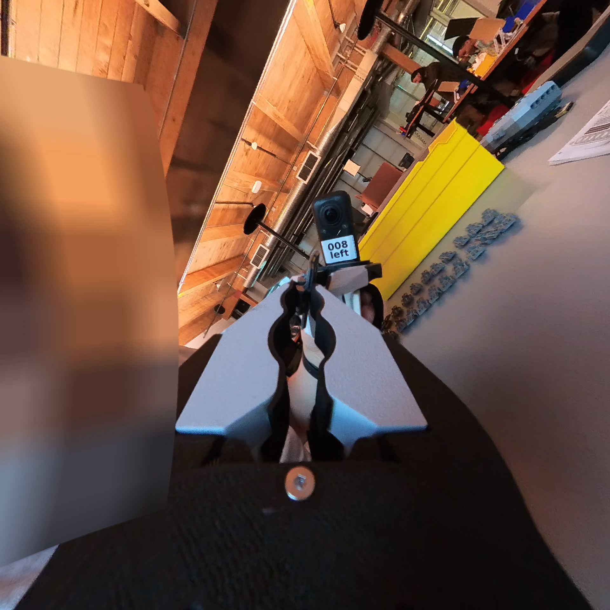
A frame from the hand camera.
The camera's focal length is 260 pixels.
**Question:** How far off is the grey studded block @ (521,112) from whoever took this picture?
**Answer:** The grey studded block @ (521,112) sits about 13.6 inches away.

**Question:** Depth check: is pixel (335,377) in front of pixel (593,361) from the camera's point of view? True or false?
**Answer:** True.

**Question:** How far does pixel (190,46) lie from the point of view of this shot?
**Answer:** Close to 94.0 inches.

**Question:** Could you figure out which of pixel (546,308) and pixel (279,50) is farther away?
**Answer:** Pixel (279,50) is the farther one.

**Question:** Estimate depth: pixel (572,80).
**Answer:** Roughly 14.0 inches from the viewpoint.

**Question:** Please tell me the depth of pixel (449,164) as seen from the camera.
**Answer:** Estimated at 15.0 inches.

**Question:** What is the direct line distance between the grey studded block @ (521,112) and pixel (449,164)?
**Answer:** Just about 3.9 inches.

